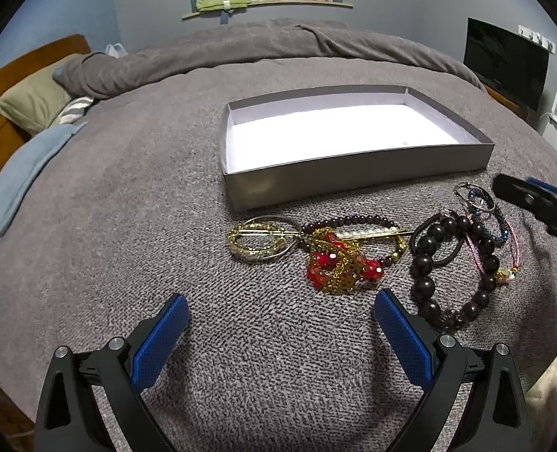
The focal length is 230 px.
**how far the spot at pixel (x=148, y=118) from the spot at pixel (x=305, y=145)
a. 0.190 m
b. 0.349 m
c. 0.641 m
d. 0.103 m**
b

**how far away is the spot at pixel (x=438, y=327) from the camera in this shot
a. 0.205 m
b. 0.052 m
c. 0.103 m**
c

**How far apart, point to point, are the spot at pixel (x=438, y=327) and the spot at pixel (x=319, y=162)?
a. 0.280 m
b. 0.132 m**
b

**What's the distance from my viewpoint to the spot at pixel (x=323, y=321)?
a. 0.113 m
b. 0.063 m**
a

